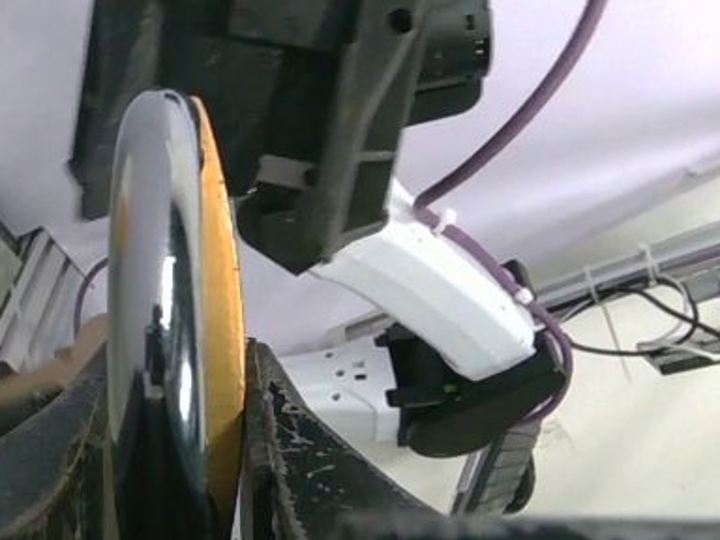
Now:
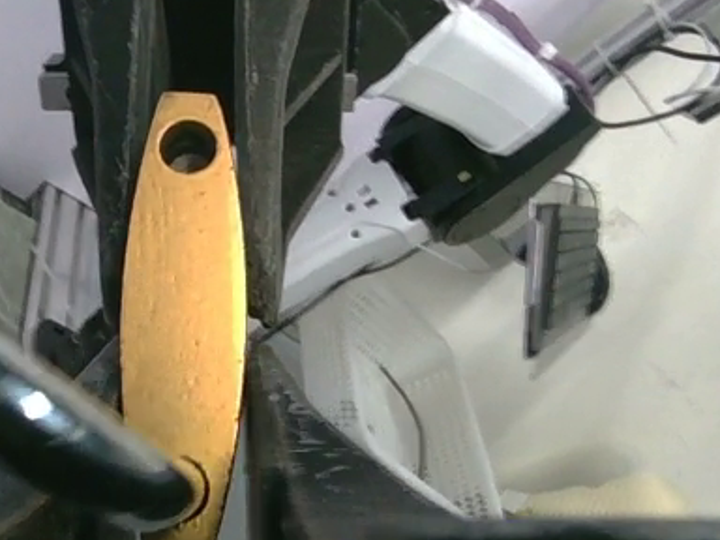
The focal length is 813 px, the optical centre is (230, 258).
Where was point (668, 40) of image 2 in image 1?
[651, 287]
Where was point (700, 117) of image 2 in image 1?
[663, 368]
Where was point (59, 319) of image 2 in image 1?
[13, 364]
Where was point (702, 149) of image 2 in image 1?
[649, 392]
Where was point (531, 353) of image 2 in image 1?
hidden
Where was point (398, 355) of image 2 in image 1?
hidden
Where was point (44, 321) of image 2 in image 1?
out of view
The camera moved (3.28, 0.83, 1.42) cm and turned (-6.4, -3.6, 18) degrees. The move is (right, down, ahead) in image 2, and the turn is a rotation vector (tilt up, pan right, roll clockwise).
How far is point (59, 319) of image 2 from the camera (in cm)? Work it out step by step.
Match in image 1: (13, 364)
Lens distortion: small
Without the rotation = (13, 364) rotated by (6.4, 3.6, -18) degrees = (97, 326)
Disparity in x = 97 - 59 = 38 px
Pixels from centre = 97 - 230 = -133 px
Depth = (focal length · move right - pixels from centre · move ahead) / disparity = (813 · 3.28 - (-133) · 1.42) / 38 = (2666.64 - (-188.86)) / 38 = 2855.5 / 38 = 75.1 cm
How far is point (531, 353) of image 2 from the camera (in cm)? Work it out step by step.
Match in image 1: hidden, so can't triangulate
Depth ≈ 77.0 cm
